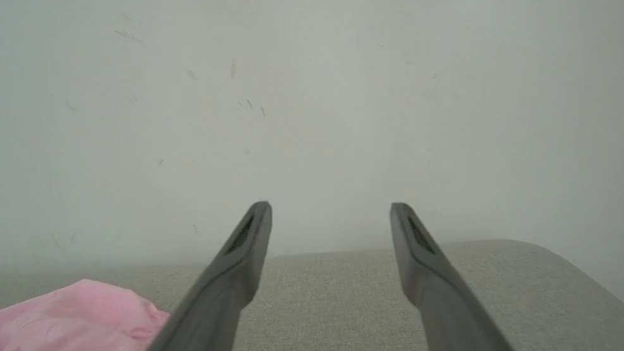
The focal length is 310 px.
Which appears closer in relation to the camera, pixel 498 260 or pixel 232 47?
pixel 498 260

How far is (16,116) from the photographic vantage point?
19.82 inches

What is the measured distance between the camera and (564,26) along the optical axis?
0.422 meters

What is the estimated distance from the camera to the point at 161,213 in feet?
1.843

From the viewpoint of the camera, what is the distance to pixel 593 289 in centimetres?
31.7

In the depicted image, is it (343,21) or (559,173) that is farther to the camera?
(559,173)

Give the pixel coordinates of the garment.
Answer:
(43,337)

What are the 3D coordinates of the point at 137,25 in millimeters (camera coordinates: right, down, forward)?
(-247, -212, 449)

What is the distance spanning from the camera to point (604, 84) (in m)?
0.450

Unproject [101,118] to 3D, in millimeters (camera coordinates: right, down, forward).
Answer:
(-328, -89, 501)

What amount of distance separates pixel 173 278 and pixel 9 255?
44.9 cm

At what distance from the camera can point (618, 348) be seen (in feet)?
0.805

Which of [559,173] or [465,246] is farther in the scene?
[559,173]

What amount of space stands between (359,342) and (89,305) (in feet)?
0.823

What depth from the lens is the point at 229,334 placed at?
7.4cm

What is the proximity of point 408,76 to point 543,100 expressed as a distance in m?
0.221

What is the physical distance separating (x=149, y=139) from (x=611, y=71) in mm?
734

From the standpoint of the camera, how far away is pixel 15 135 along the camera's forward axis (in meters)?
0.515
